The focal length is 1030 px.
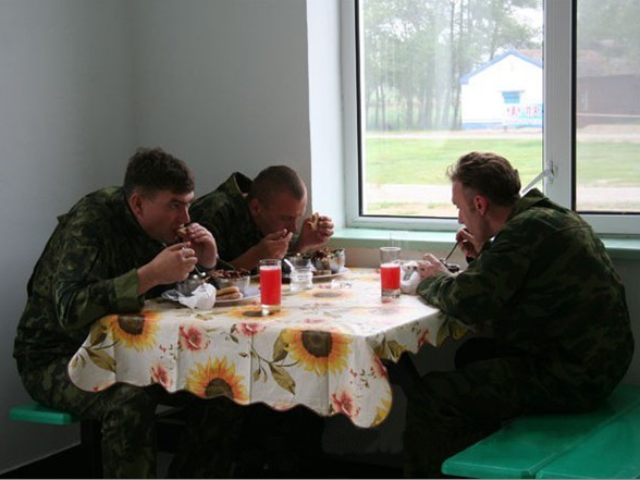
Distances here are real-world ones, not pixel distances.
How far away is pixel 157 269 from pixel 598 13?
5.82 feet

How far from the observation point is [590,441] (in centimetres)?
276

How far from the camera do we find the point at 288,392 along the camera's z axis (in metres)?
2.76

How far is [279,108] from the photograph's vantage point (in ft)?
13.2

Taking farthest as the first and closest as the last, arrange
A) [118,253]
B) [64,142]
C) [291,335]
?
[64,142] → [118,253] → [291,335]

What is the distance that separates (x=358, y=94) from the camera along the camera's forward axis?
4.15 metres

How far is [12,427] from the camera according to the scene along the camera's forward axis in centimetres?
378

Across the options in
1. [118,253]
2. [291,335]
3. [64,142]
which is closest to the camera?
[291,335]

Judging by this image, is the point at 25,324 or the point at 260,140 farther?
the point at 260,140

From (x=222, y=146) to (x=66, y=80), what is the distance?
0.67 m

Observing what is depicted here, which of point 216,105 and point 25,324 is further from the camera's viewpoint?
point 216,105

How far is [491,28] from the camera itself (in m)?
3.84

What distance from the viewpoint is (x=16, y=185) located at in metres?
3.76

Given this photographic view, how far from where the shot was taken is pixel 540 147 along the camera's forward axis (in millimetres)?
3788

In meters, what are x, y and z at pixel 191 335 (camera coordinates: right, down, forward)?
(-0.36, 0.27, 2.89)

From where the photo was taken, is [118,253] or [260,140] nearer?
[118,253]

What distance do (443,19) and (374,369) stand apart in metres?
1.79

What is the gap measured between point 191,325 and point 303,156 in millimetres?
1279

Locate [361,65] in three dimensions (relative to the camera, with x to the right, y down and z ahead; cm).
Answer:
(17, -70, 415)

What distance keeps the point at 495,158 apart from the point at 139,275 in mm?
1129

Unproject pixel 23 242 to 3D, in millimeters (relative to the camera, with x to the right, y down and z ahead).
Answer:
(-1097, 8, 3810)

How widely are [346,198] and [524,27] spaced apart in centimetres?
98

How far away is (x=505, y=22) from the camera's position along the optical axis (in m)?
3.80
